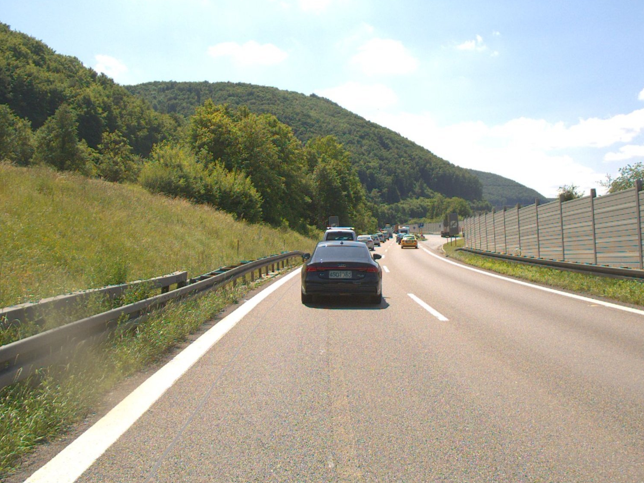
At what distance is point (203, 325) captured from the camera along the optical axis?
38.8 feet

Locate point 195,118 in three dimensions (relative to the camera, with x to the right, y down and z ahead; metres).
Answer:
(-14.47, -13.42, 79.44)

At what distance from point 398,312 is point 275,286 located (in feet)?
25.6

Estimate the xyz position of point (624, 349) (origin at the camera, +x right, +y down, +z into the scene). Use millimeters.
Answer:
(4250, 1441, 9747)

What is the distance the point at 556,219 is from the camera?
1190 inches

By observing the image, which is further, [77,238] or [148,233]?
[148,233]

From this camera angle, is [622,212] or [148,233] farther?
[148,233]

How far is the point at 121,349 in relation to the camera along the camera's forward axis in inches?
306

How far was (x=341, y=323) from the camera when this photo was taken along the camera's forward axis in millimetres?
12474

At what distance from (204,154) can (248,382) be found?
63.2m

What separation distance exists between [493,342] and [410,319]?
114 inches

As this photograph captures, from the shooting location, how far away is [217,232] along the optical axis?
41.1 meters

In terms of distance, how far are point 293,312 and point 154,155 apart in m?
52.8

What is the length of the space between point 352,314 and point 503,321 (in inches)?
116

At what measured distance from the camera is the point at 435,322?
1282 centimetres

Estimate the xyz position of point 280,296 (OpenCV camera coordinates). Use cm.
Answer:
(-106, 135, 1796)

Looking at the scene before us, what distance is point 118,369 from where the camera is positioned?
7288mm

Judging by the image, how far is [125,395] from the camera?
22.2 feet

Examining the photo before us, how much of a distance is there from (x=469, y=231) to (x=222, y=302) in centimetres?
5111

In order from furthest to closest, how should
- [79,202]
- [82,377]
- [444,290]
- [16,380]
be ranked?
[79,202], [444,290], [82,377], [16,380]

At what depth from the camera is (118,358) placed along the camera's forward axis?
755 cm

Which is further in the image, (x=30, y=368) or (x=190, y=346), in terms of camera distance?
(x=190, y=346)

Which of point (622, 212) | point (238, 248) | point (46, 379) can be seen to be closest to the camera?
point (46, 379)
